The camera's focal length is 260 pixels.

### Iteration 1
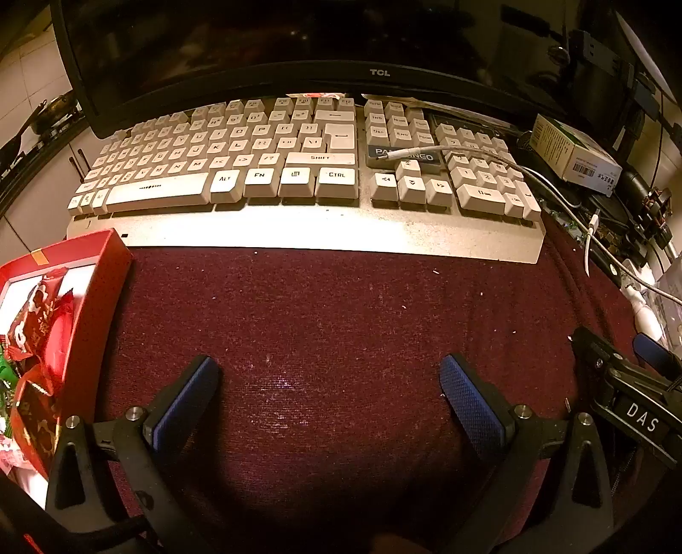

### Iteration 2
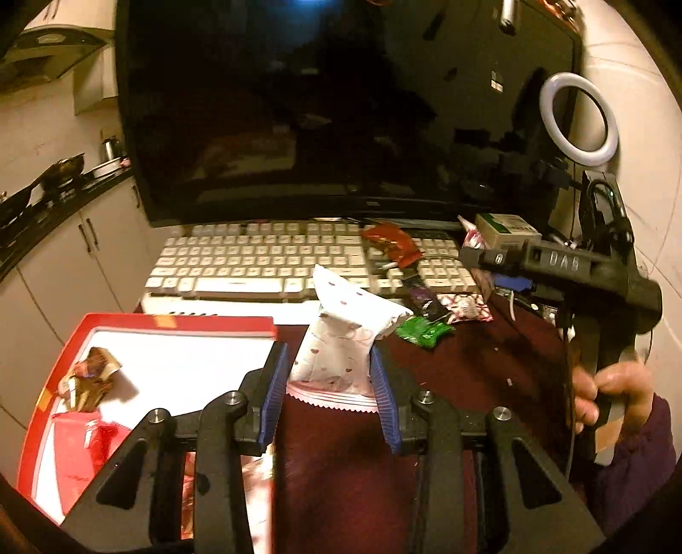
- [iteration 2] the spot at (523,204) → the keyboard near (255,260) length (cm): 45.1
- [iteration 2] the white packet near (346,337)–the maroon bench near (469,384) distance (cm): 17.4
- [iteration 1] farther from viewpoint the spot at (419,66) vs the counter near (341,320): spot at (419,66)
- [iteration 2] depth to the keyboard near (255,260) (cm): 31.3
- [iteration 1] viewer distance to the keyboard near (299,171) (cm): 15.3
